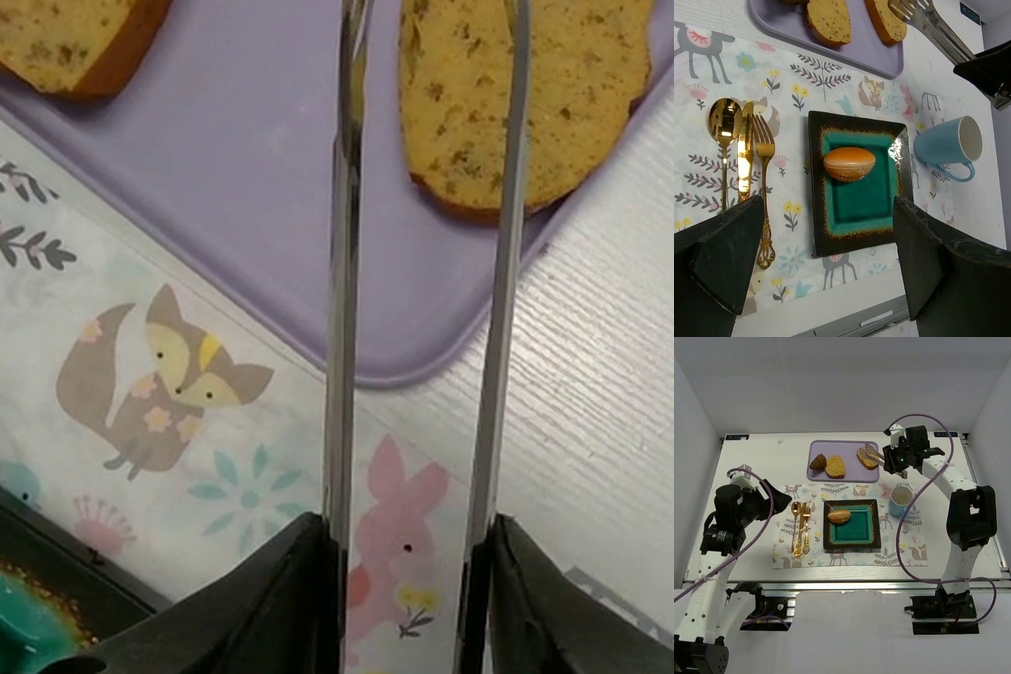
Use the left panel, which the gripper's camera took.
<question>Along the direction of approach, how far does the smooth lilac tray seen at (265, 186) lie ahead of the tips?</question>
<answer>14.8 centimeters</answer>
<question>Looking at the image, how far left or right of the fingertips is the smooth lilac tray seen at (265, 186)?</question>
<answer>left by 5.4 centimeters</answer>
